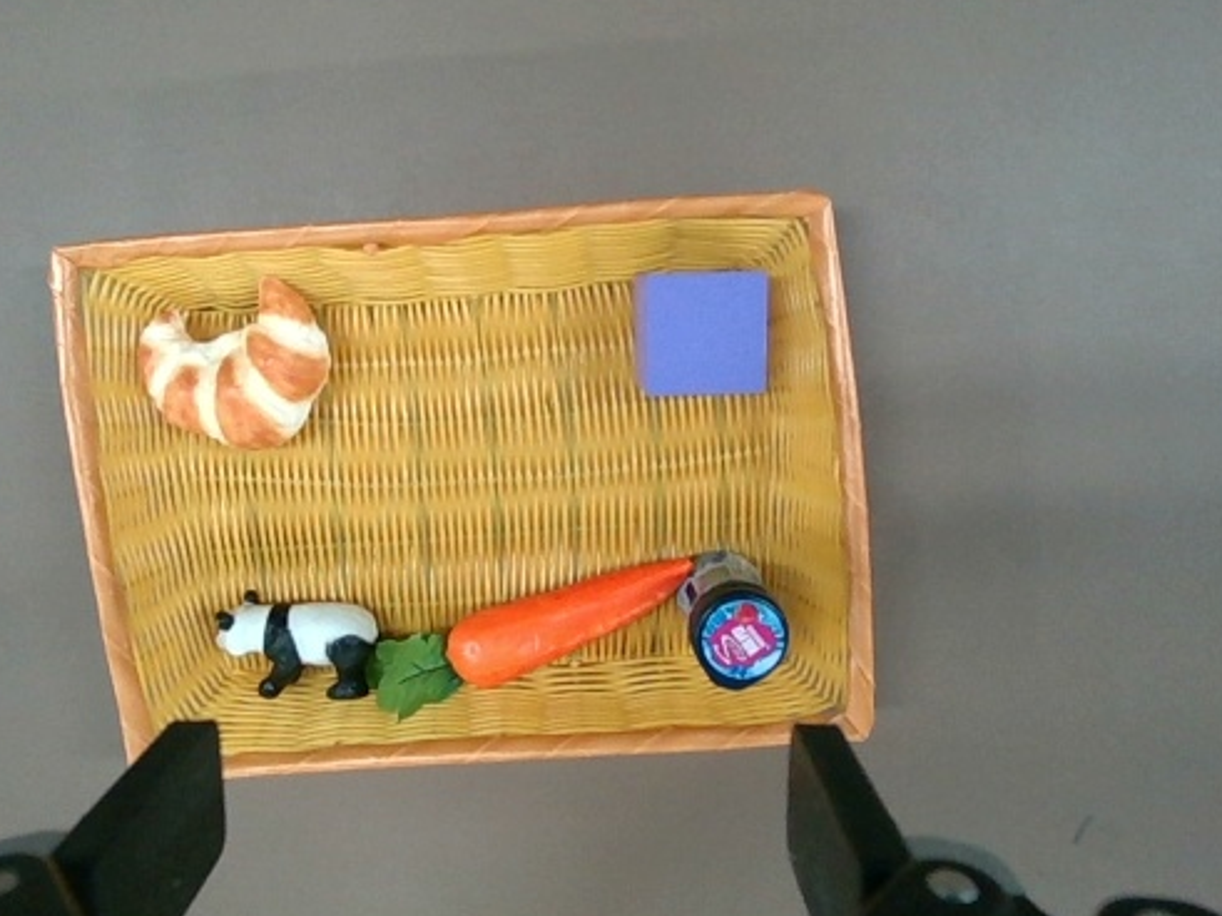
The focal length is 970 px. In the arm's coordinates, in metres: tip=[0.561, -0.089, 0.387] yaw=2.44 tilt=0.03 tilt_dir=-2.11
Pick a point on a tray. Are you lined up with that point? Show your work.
Tray: pixel (456, 227)
Spot straight below the gripper: (551, 485)
Error right in the image ~ -0.043 m
Error up in the image ~ 0.136 m
Image right, in the arm's axes = (cos(yaw), sin(yaw)) = (cos(2.44), sin(2.44)) = (-0.764, 0.645)
Image up, in the arm's axes = (-sin(yaw), cos(yaw)) = (-0.645, -0.764)
Move = error right * image right + error up * image up = -0.043 * (-0.764, 0.645) + 0.136 * (-0.645, -0.764) = (-0.055, -0.132) m
Target = tip + move = (0.561, -0.089) + (-0.055, -0.132) = (0.506, -0.221) m
Distance to move = sqrt((-0.055)**2 + (-0.132)**2) = 0.143 m
Lined up (within 0.02 m)? 0.143 >= 0.02, so no
